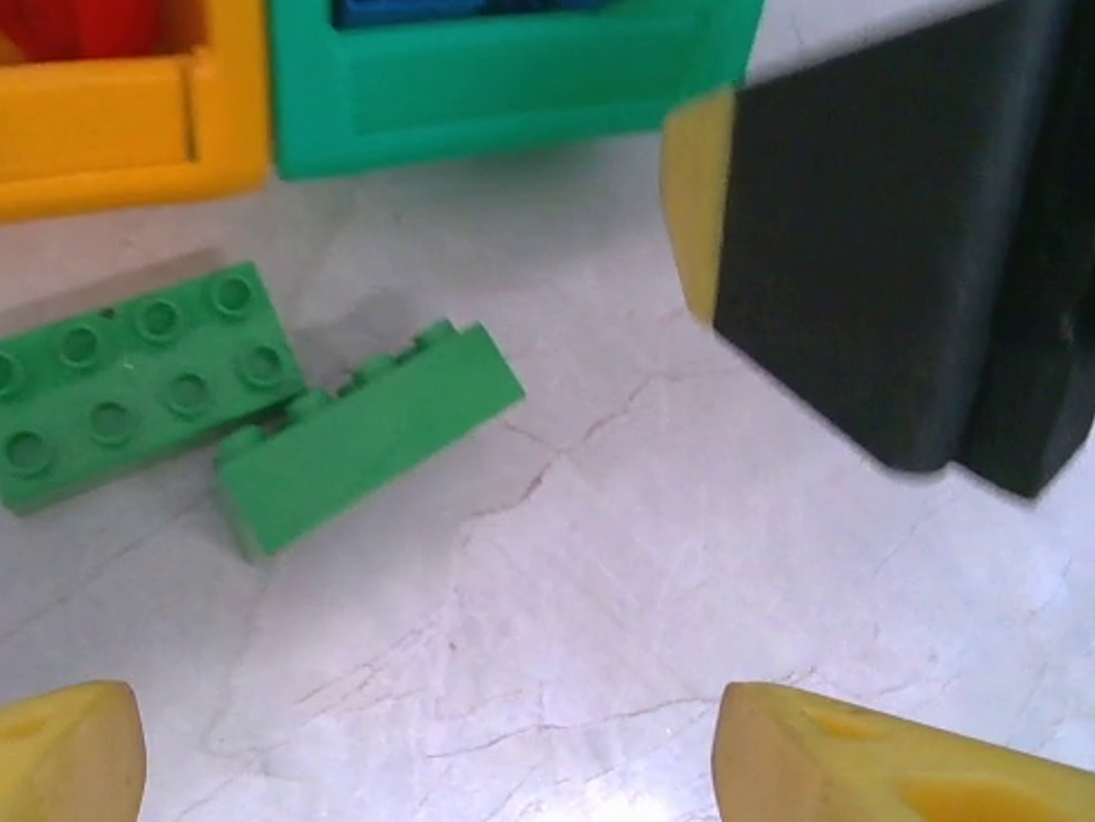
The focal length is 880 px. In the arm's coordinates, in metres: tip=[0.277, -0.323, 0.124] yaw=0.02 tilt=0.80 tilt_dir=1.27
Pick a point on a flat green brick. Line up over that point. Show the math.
Flat green brick: at (125, 412)
Going straight down, the gripper lands at: (278, 703)
Gap right in the image ≈ -0.036 m
Gap up in the image ≈ 0.055 m
Image right, in the arm's axes = (cos(yaw), sin(yaw)) = (cos(0.02), sin(0.02)) = (1.000, 0.020)
Image up, in the arm's axes = (-sin(yaw), cos(yaw)) = (-0.020, 1.000)
Move = gap right · image right + gap up · image up = -0.036 · (1.000, 0.020) + 0.055 · (-0.020, 1.000) = (-0.037, 0.054) m
Goal = tip + move = (0.277, -0.323) + (-0.037, 0.054) = (0.240, -0.269) m
Distance to move = √((-0.037)² + 0.054²) = 0.065 m
Already lined up (within 0.02 m)? 0.065 ≥ 0.02, so no
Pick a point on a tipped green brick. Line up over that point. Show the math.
Tipped green brick: at (369, 434)
Going straight down, the gripper lands at: (278, 703)
Gap right in the image ≈ 0.011 m
Gap up in the image ≈ 0.051 m
Image right, in the arm's axes = (cos(yaw), sin(yaw)) = (cos(0.02), sin(0.02)) = (1.000, 0.020)
Image up, in the arm's axes = (-sin(yaw), cos(yaw)) = (-0.020, 1.000)
Move = gap right · image right + gap up · image up = 0.011 · (1.000, 0.020) + 0.051 · (-0.020, 1.000) = (0.010, 0.051) m
Goal = tip + move = (0.277, -0.323) + (0.010, 0.051) = (0.287, -0.272) m
Distance to move = √(0.010² + 0.051²) = 0.052 m
Already lined up (within 0.02 m)? 0.052 ≥ 0.02, so no
